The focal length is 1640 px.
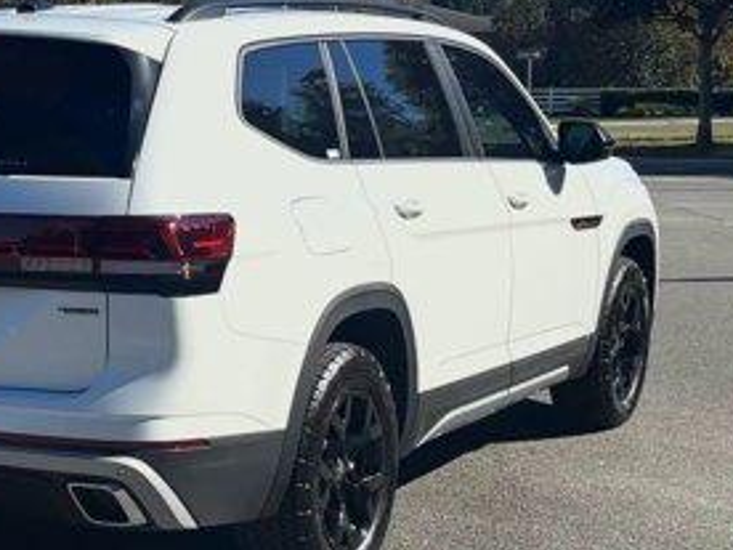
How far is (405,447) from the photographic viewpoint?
17.7ft

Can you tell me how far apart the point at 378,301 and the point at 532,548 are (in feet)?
3.89

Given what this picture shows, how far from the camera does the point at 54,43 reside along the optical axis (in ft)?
14.8

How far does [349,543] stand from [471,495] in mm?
1349

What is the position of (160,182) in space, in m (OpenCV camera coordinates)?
(-0.53, -0.24, 4.22)

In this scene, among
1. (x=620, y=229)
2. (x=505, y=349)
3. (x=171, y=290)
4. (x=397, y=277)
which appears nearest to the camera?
(x=171, y=290)

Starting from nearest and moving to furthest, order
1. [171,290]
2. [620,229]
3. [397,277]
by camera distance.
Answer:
[171,290], [397,277], [620,229]

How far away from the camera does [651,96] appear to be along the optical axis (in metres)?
64.1

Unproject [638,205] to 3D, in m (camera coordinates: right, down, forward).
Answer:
(1.21, -0.31, 7.53)

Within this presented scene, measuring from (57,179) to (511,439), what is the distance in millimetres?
3535

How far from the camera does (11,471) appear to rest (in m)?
4.18

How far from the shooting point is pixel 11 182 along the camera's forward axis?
4.24 m

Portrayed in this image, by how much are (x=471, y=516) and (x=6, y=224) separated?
2475 mm

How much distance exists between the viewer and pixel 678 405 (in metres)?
8.20

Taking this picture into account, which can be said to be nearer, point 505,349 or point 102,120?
point 102,120

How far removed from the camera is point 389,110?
5496 mm

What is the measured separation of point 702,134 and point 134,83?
106 ft

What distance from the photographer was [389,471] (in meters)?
5.17

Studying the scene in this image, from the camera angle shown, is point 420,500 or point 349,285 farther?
point 420,500

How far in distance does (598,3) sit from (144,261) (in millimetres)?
32716

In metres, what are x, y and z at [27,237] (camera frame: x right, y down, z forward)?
(-0.87, -0.10, 4.15)

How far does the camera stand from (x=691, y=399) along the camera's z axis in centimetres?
835
